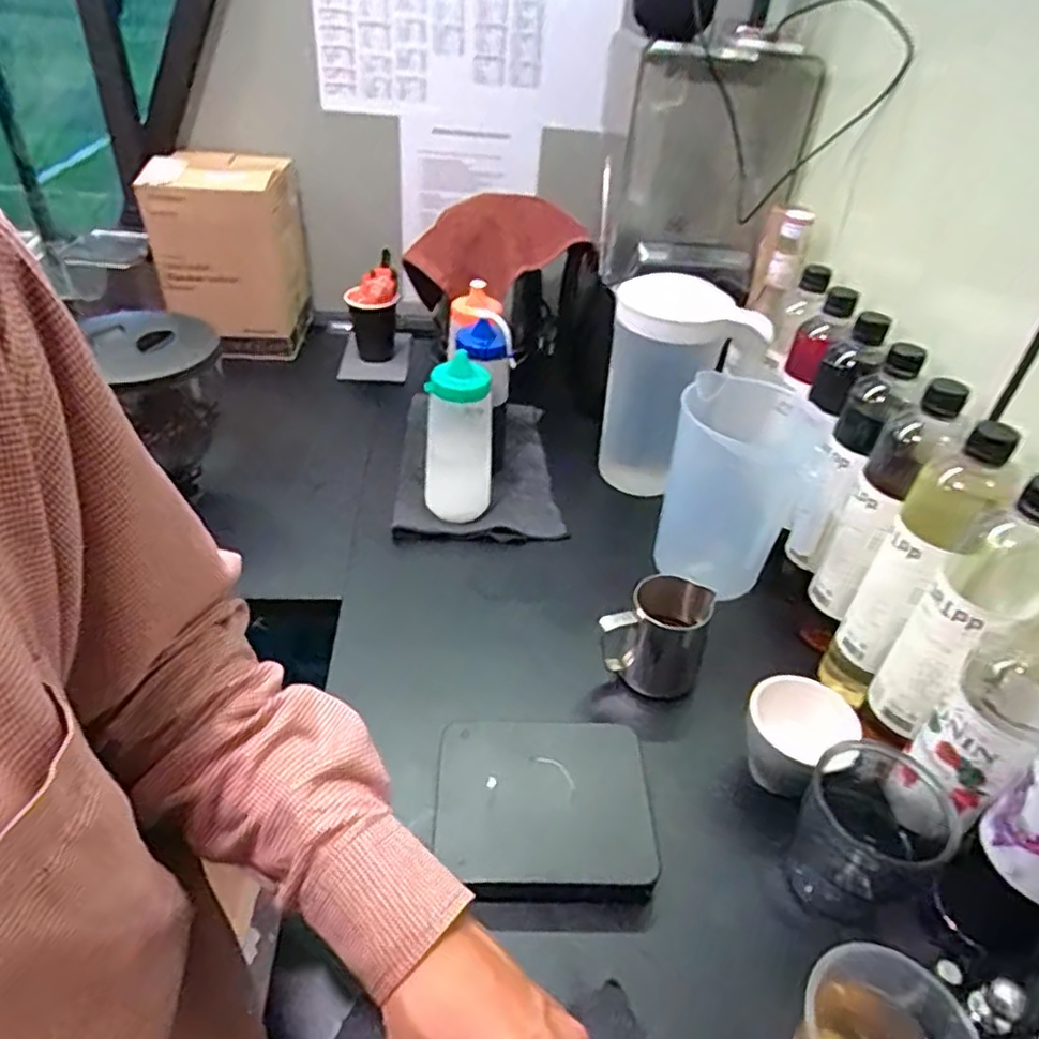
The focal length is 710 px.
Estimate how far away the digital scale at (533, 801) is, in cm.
53.8
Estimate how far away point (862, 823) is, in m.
0.469
